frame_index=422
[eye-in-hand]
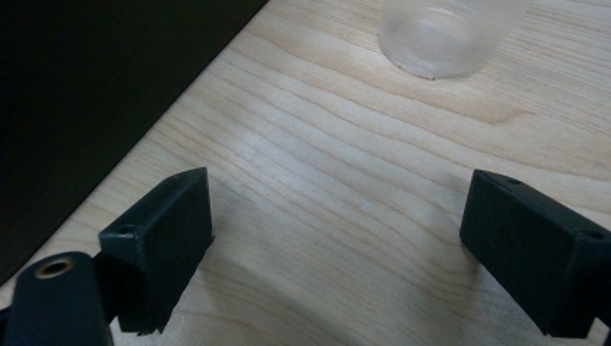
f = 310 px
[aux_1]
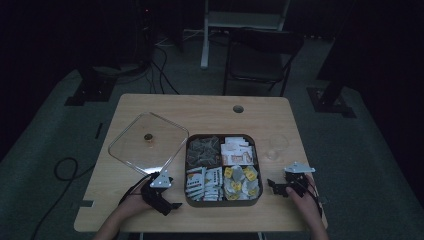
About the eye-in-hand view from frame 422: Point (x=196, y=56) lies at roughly 125 millimetres from the camera.
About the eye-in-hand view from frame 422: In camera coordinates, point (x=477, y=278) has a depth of 93 millimetres.
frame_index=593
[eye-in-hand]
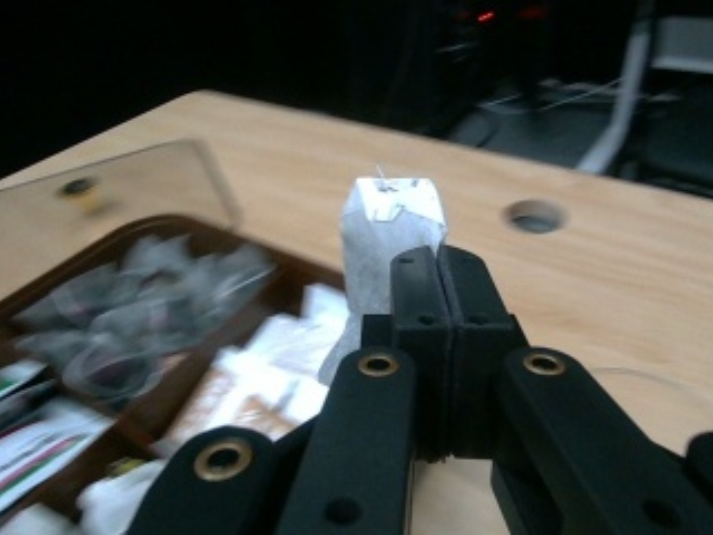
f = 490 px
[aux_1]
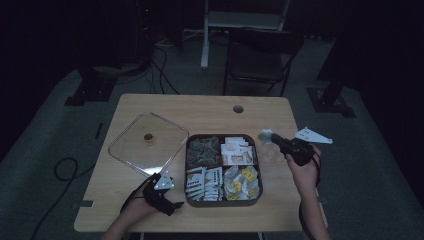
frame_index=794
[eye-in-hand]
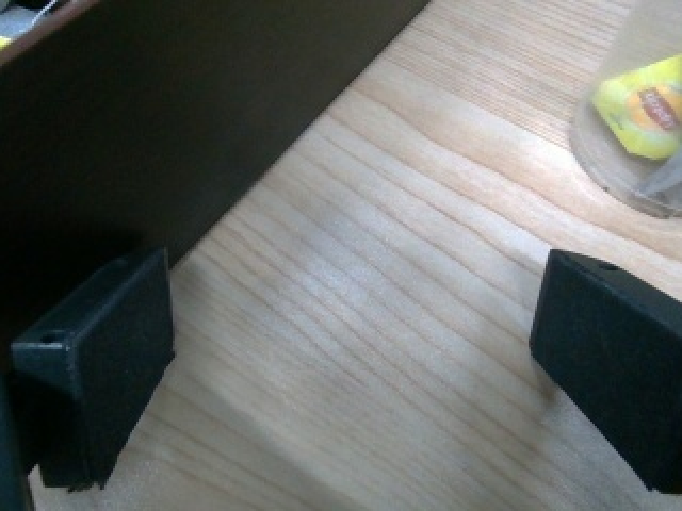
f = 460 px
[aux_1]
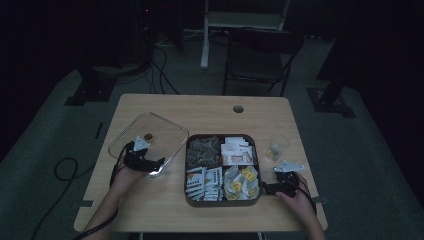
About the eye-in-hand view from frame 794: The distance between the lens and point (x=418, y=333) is 104 millimetres.
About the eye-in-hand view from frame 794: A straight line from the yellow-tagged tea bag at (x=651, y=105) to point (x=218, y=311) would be 105 millimetres long.
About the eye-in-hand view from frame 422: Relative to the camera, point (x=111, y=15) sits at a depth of 86 millimetres.
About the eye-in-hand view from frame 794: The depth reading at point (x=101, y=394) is 59 millimetres.
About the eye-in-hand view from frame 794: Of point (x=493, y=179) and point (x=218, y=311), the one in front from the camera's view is point (x=218, y=311).
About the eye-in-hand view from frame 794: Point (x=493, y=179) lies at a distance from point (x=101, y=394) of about 104 millimetres.
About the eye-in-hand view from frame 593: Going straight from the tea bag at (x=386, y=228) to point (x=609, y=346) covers 230 millimetres.
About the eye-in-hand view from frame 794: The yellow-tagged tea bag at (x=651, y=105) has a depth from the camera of 106 millimetres.
